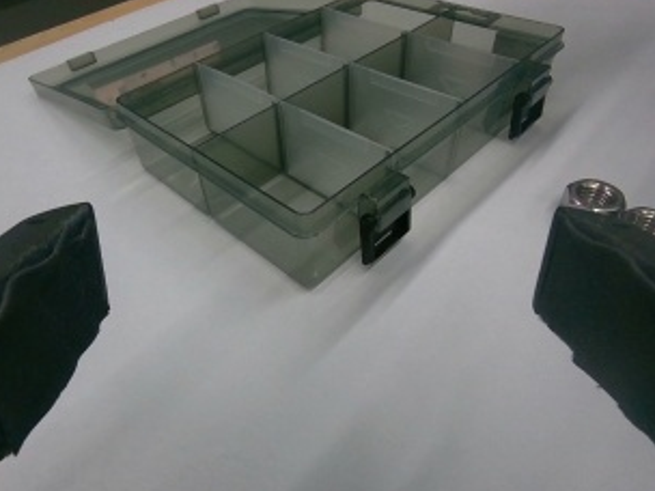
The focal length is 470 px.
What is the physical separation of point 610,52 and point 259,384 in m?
0.327

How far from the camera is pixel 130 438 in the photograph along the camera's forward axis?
0.142 metres

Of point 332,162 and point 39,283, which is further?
point 332,162

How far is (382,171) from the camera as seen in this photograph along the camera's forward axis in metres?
0.173

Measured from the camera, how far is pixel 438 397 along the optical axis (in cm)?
15.2

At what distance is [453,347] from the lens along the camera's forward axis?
16.5 centimetres

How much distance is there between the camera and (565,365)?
0.161 meters

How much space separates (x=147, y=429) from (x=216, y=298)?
0.180ft

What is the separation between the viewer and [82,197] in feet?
0.751

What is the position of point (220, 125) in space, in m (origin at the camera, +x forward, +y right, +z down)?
(0.250, -0.058, -0.065)

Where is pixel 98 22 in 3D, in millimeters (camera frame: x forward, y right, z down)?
(407, -209, -204)

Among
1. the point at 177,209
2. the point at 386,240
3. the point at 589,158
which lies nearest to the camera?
the point at 386,240

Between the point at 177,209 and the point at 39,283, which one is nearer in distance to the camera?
the point at 39,283

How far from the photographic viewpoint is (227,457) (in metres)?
0.138

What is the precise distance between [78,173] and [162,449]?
0.169 m

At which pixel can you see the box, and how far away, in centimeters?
(307, 214), 15.4 centimeters

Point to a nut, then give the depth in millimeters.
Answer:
[597, 194], 213 millimeters

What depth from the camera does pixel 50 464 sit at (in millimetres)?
136

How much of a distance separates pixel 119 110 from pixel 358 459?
18.1cm
